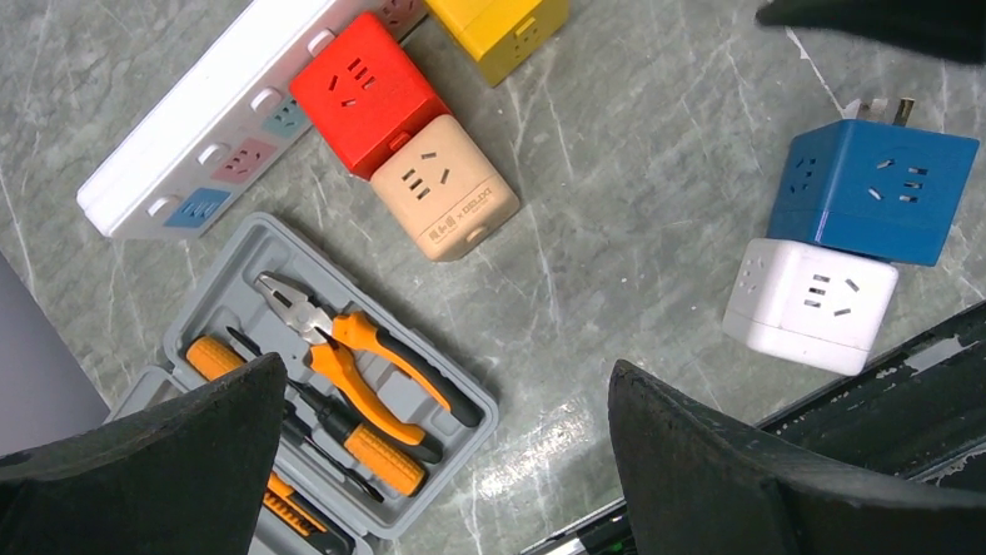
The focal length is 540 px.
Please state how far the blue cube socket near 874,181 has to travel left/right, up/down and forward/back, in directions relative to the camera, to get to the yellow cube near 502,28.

17.1 cm left / 7.8 cm up / 1.5 cm forward

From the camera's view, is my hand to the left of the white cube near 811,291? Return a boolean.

True

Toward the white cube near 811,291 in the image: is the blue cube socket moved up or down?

Down

